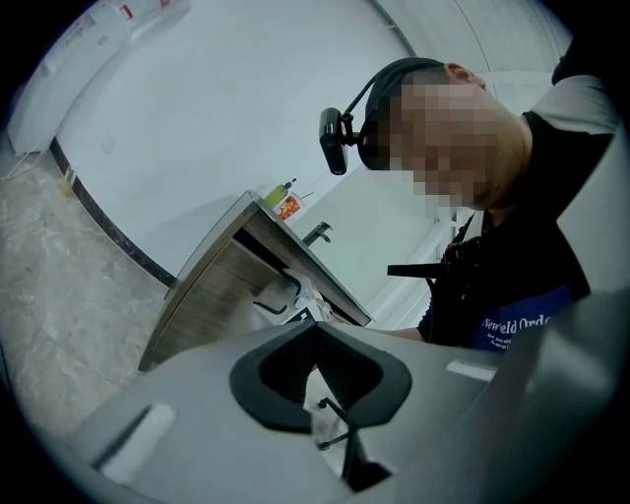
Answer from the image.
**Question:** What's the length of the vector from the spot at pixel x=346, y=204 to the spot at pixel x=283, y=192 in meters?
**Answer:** 0.603 meters

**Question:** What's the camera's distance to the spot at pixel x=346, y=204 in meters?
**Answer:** 1.084 meters

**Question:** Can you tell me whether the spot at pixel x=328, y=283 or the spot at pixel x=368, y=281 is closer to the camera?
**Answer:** The spot at pixel x=328, y=283

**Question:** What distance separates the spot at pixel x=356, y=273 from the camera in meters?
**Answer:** 1.467 meters

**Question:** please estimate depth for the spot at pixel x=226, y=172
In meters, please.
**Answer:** 0.598 meters

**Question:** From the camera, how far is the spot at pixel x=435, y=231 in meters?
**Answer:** 1.835 meters

